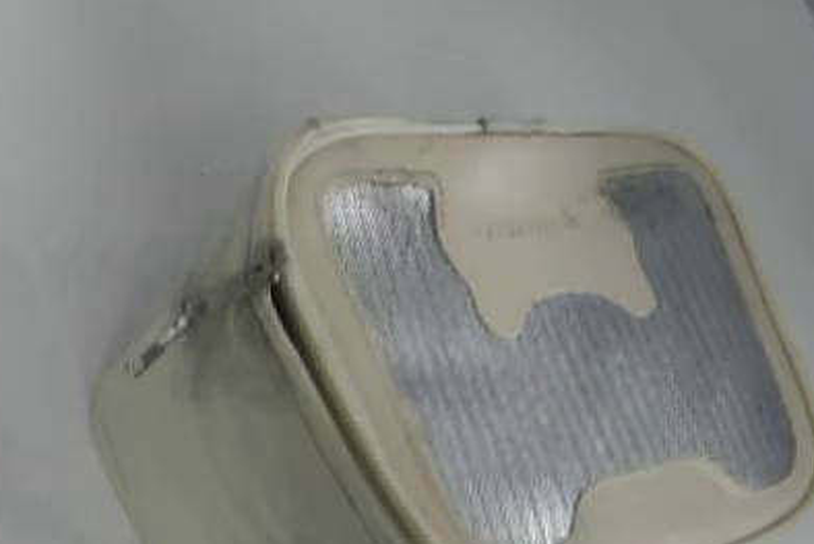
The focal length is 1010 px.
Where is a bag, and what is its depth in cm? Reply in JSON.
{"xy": [228, 482], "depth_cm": 29.3}
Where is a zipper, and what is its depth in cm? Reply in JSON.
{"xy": [205, 311], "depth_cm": 27.7}
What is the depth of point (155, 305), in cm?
40.5
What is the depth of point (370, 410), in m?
0.26
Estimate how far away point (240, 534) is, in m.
0.30
